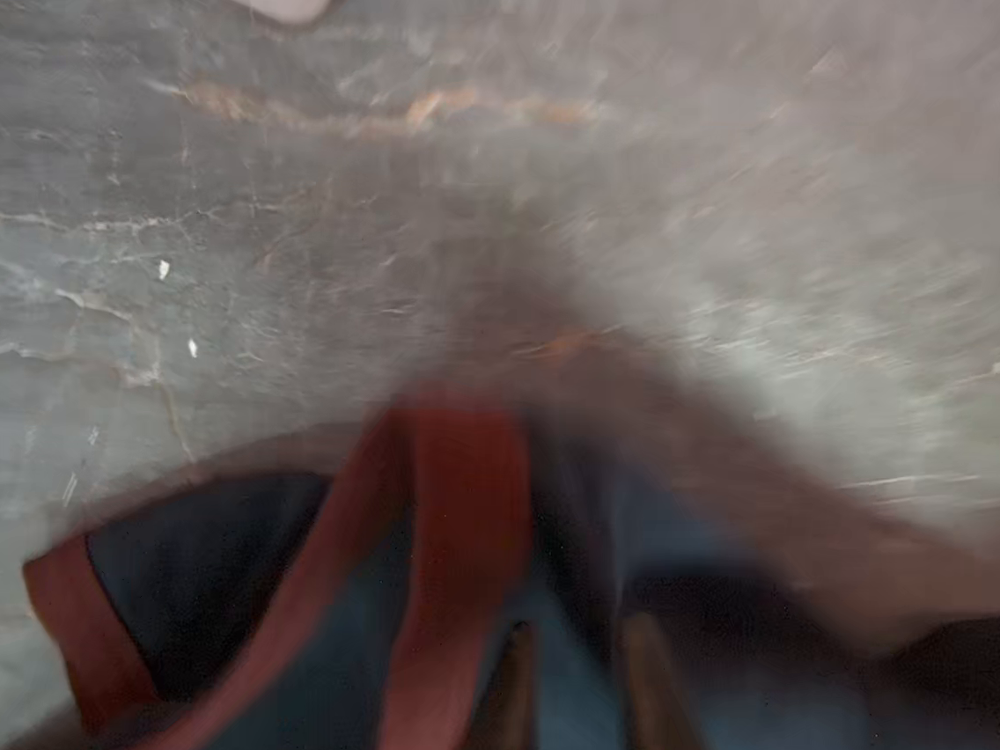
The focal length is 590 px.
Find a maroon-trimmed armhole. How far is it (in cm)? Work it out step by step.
Position in the image: (108, 673)
Opposite edges: (59, 647), (120, 619)
Span in pixels = √((120 - 59)² + (647 - 619)²) = 67 px
True span ≈ 2.1 cm
Depth = focal length × true span / span in pixels = 590 × 2.1 / 67 = 18.5 cm
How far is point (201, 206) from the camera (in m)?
0.227
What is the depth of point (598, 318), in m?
0.273
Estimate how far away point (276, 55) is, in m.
0.241
